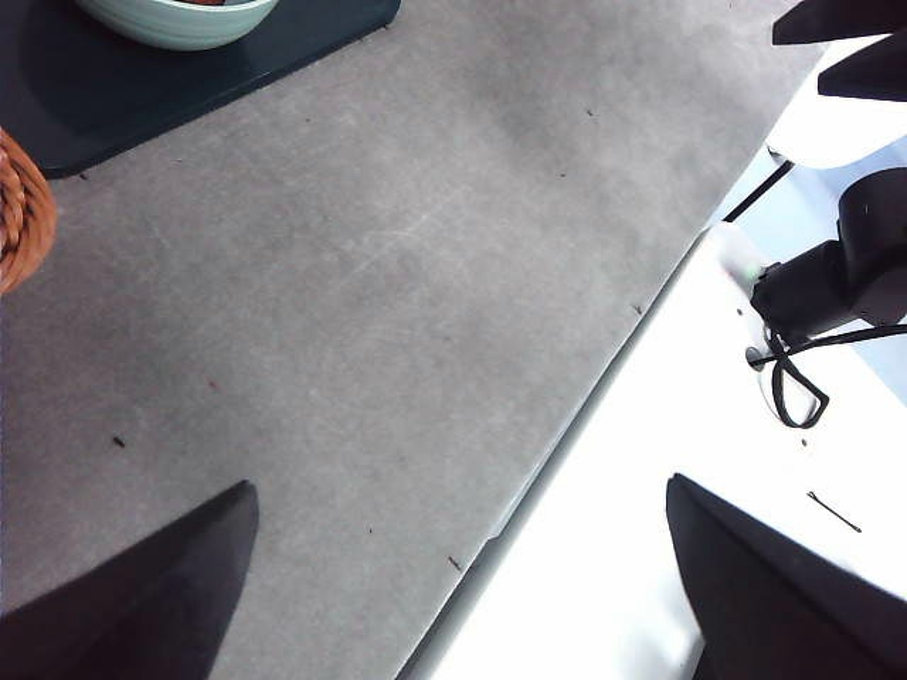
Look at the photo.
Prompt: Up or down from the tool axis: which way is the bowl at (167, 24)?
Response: up

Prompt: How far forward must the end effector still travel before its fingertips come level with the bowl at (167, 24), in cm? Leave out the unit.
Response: 21.6

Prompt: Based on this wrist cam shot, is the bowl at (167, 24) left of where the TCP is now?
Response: Yes.

